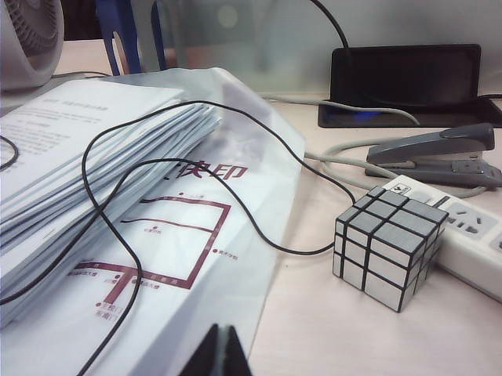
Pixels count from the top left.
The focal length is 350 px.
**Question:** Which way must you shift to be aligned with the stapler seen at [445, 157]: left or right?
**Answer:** right

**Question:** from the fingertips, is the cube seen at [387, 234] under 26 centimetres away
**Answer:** yes

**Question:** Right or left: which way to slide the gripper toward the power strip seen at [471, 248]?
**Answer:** right

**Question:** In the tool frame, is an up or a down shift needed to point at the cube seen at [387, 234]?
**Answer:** down

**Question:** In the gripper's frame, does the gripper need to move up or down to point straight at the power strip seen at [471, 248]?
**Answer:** down

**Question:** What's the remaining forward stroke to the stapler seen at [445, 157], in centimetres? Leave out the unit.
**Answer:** 27.8

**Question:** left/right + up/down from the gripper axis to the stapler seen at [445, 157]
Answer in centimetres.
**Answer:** 20.1 right / 7.1 down

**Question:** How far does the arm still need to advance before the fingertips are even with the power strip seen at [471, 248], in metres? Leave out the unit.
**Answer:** 0.139

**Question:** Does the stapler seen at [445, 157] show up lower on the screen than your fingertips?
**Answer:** no

